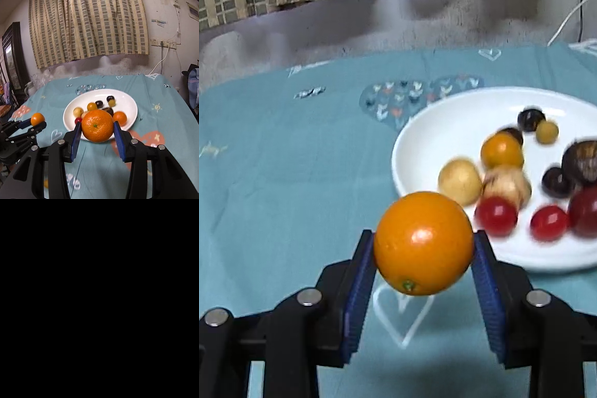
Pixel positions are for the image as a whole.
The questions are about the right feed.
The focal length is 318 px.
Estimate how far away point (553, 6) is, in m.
0.972
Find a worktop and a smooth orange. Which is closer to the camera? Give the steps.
Worktop: at (257, 180), depth: about 31.4 cm
Smooth orange: at (424, 242), depth: about 10.1 cm
Comparison: 10.1 < 31.4
Answer: smooth orange
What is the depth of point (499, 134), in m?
0.287
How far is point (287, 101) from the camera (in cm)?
46.4
